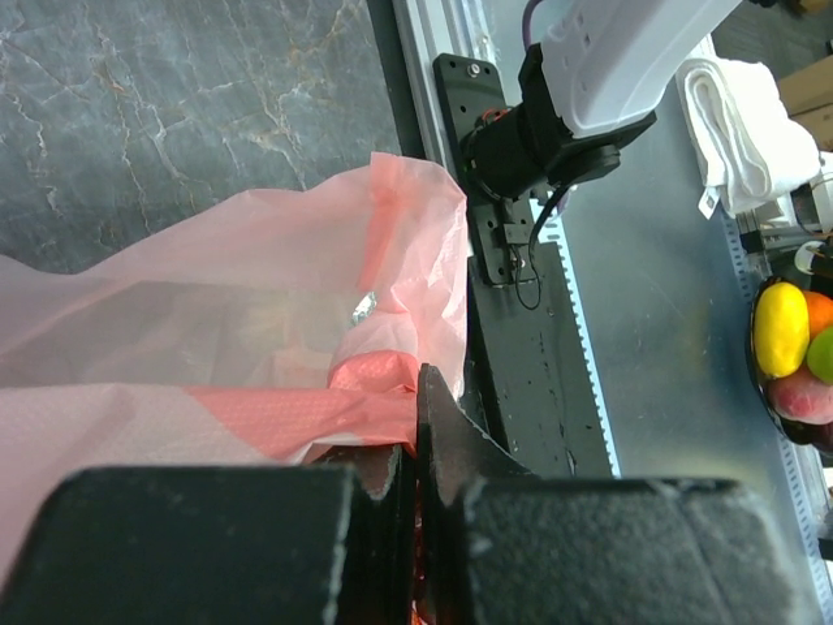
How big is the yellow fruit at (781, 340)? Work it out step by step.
Actual size ≈ 11.5 cm
Opposite edges: (781, 283), (781, 376)
Size in the image = 376 − 283 = 93 px
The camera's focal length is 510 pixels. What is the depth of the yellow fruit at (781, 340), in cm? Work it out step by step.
Distance = focal length × actual size ÷ size in the image = 510 × 11.5 ÷ 93 = 63.1 cm
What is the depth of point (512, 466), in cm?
8.1
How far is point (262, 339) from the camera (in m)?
0.32
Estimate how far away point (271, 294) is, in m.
0.32
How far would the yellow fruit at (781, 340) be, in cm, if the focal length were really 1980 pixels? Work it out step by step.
Distance = focal length × actual size ÷ size in the image = 1980 × 11.5 ÷ 93 = 244.8 cm
